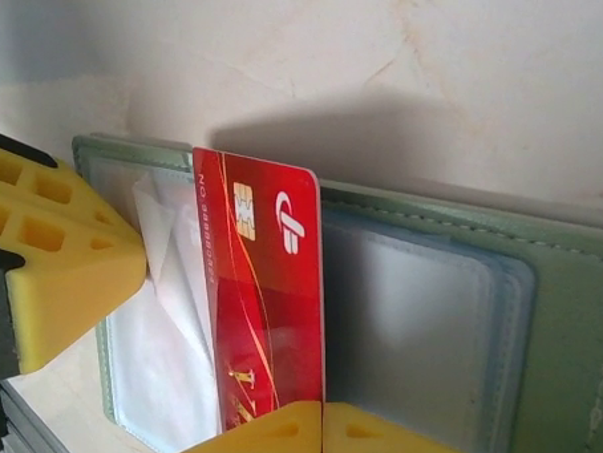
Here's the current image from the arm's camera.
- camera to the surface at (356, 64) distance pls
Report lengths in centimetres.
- 9.3 cm
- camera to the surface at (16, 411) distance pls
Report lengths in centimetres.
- 33.8 cm
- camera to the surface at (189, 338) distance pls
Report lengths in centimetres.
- 14.8 cm
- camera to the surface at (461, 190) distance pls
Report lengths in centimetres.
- 8.6 cm
